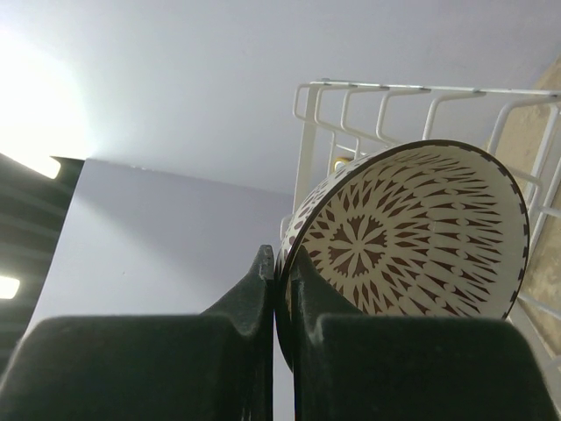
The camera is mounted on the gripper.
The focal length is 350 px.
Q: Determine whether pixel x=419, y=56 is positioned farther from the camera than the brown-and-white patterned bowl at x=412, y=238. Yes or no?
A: Yes
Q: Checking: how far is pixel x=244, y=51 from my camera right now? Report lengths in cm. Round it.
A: Approximately 40 centimetres
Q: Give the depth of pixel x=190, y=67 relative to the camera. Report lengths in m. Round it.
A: Approximately 0.45 metres
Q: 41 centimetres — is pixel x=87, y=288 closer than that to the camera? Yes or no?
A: No
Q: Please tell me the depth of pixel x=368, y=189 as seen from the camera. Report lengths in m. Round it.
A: Approximately 0.16 metres
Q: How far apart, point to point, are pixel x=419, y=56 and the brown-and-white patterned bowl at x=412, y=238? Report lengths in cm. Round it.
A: Approximately 26 centimetres
